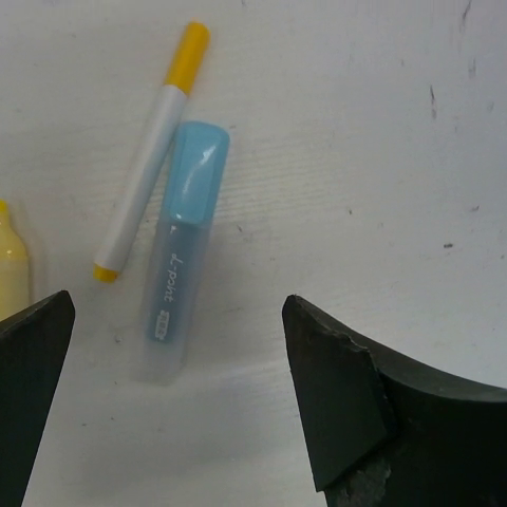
How far forward must the end effector still travel before its fingertips draw even with the yellow cap @ (188, 57)? Report lengths in centimeters. Use a full sentence. Only counting the approach direction, the yellow cap @ (188, 57) is forward of the fingertip plane by 10.4 centimeters.
What's the lateral misalignment of the yellow cap @ (188, 57) relative to the jaws? Report lengths in centimeters. Use a full sentence. Compared with the fingertips, the yellow cap @ (188, 57) sits off to the side by 0.3 centimeters right.
